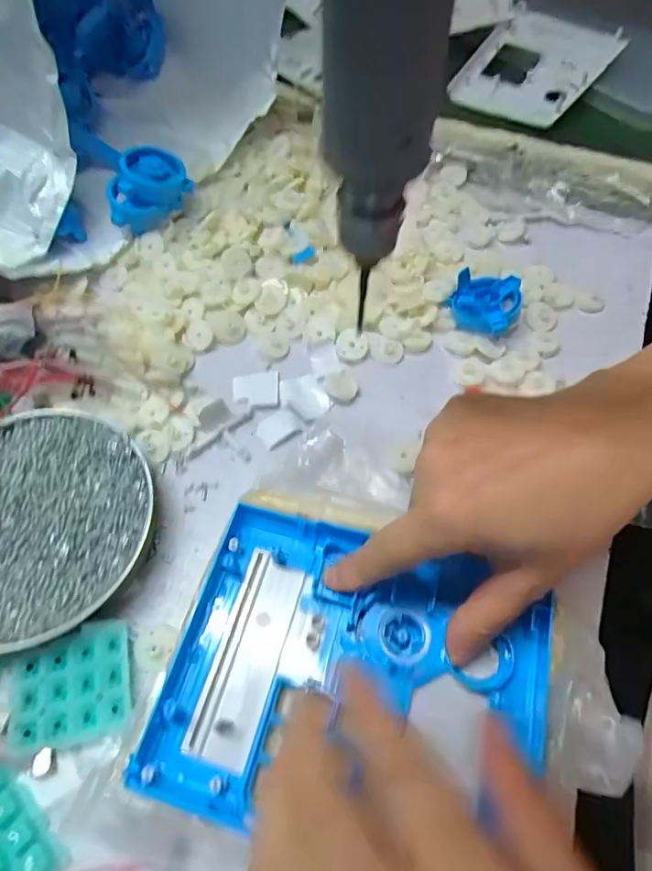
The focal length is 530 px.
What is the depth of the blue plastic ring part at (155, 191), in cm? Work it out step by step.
Opposite edges: (140, 147), (140, 235)
Physical span ≈ 6.9 cm
Apparent span = 235 − 147 = 88 px
Depth = focal length × physical span ÷ apparent span = 530 × 6.9 ÷ 88 = 41.6 cm
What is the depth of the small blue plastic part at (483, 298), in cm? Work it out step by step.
Opposite edges: (444, 303), (522, 303)
Physical span ≈ 5.6 cm
Apparent span = 522 − 444 = 78 px
Depth = focal length × physical span ÷ apparent span = 530 × 5.6 ÷ 78 = 38.1 cm
